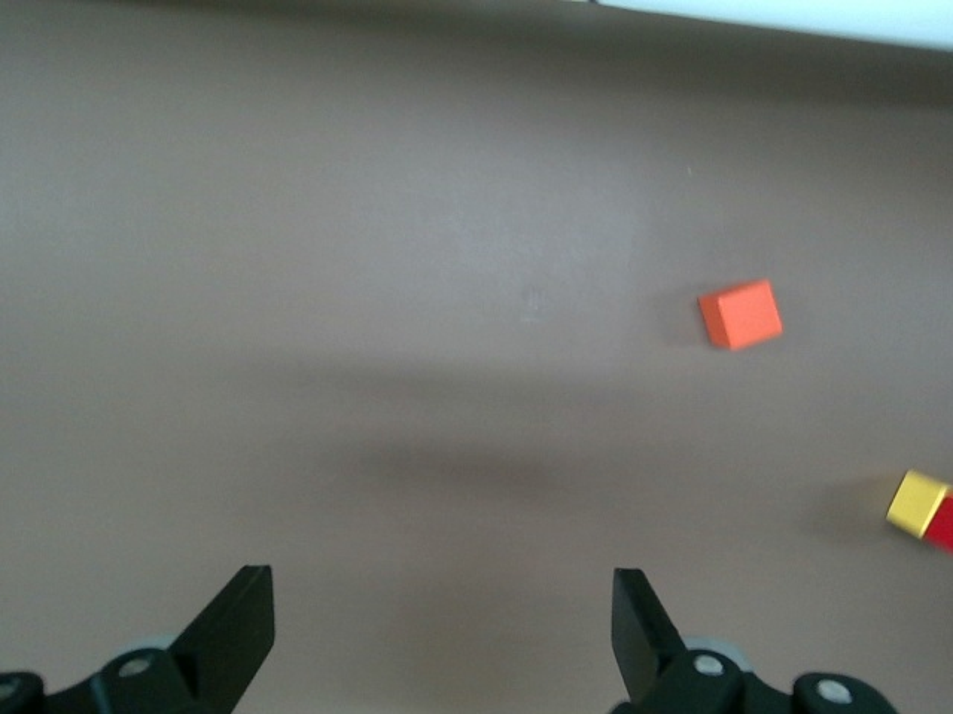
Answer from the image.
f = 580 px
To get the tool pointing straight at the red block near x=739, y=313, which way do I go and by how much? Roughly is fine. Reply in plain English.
10 inches to the right and 3 inches up, roughly.
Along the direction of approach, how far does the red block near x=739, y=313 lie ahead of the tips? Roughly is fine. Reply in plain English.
Looks like 14 inches.
